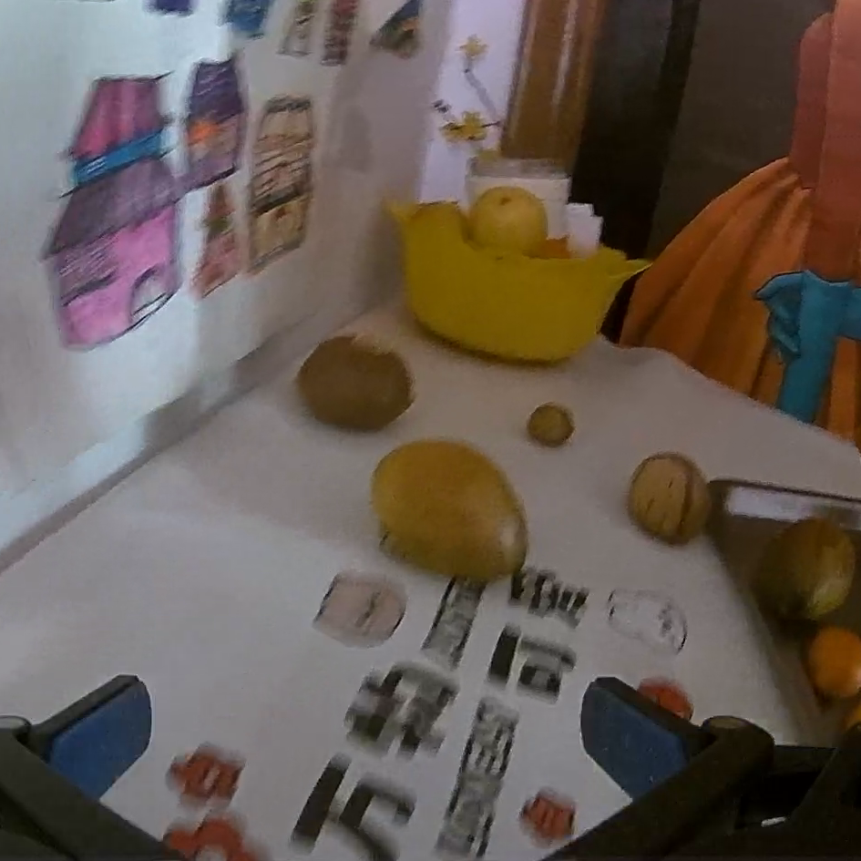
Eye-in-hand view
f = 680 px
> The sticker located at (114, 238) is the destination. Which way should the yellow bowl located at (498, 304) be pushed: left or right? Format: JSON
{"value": "left"}
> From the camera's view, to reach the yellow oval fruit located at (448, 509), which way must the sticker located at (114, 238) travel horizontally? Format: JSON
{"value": "right"}
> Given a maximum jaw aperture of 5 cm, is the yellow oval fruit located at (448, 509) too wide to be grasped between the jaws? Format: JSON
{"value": true}
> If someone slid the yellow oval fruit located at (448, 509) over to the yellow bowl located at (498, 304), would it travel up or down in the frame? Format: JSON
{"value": "up"}
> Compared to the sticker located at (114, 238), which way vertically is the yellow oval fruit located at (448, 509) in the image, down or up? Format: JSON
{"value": "down"}
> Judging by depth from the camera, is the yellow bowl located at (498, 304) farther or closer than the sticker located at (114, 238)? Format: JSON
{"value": "farther"}
